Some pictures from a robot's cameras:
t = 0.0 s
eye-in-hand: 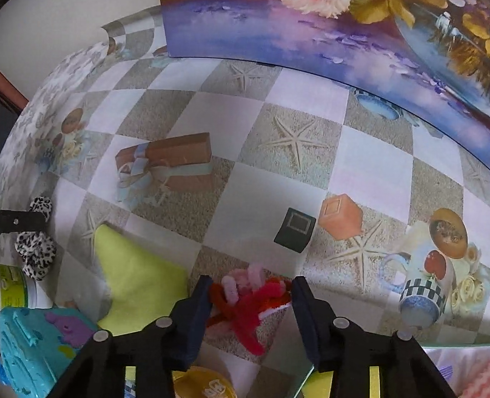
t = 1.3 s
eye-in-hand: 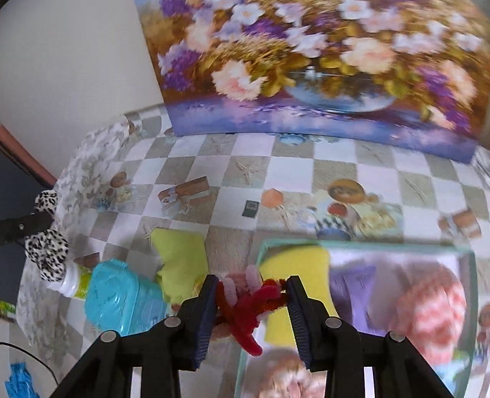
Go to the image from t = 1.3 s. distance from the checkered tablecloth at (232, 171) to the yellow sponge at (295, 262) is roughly 0.184 m
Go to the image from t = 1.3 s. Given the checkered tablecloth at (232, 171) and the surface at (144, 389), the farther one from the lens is the checkered tablecloth at (232, 171).
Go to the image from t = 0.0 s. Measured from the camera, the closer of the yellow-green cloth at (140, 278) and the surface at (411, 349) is the surface at (411, 349).
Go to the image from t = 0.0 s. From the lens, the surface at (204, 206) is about 0.148 m away.
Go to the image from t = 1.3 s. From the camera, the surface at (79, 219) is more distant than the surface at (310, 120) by 0.068 m.
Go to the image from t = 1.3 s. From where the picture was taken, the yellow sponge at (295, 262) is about 0.206 m away.
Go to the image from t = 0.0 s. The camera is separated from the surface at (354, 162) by 0.145 m.
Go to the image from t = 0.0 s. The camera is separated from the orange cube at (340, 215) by 0.134 m.
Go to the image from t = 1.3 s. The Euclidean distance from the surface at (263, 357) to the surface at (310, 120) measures 0.340 m.
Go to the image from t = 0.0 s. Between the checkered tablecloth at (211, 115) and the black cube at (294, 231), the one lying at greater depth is the checkered tablecloth.
